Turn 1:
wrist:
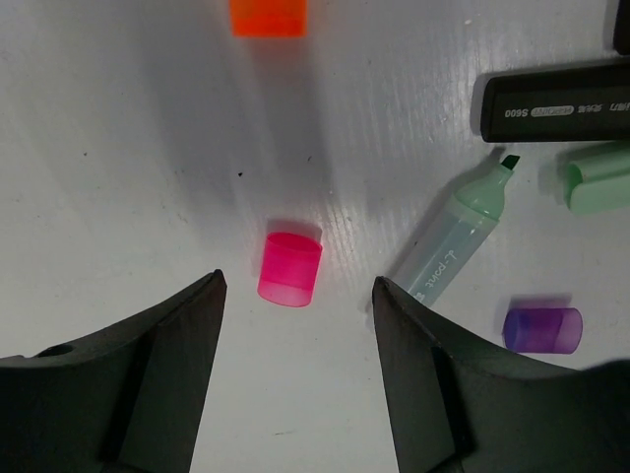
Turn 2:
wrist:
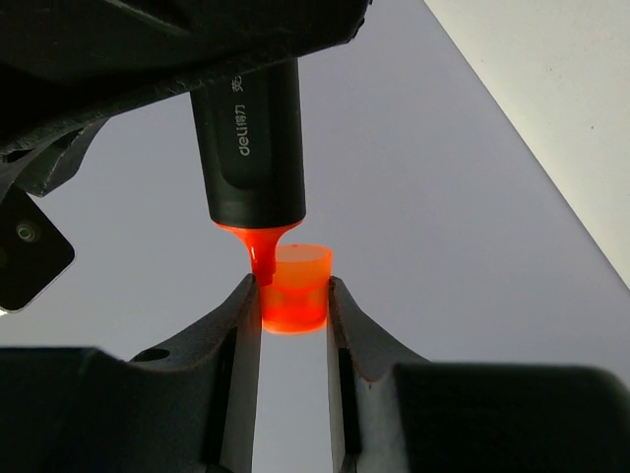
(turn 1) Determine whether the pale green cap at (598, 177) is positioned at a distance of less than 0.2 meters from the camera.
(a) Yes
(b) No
(a) Yes
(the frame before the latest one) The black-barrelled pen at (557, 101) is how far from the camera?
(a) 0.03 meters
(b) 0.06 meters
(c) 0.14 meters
(c) 0.14 meters
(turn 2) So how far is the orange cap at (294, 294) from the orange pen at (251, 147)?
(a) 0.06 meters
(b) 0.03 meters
(a) 0.06 meters
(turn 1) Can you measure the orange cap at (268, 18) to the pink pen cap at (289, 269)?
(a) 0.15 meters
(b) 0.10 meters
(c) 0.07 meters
(b) 0.10 meters
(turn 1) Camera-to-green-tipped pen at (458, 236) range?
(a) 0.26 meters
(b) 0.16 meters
(b) 0.16 meters
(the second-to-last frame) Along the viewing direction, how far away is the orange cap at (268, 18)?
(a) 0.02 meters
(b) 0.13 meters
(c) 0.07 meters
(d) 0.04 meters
(b) 0.13 meters
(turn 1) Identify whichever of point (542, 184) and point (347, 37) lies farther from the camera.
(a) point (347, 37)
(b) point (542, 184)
(b) point (542, 184)
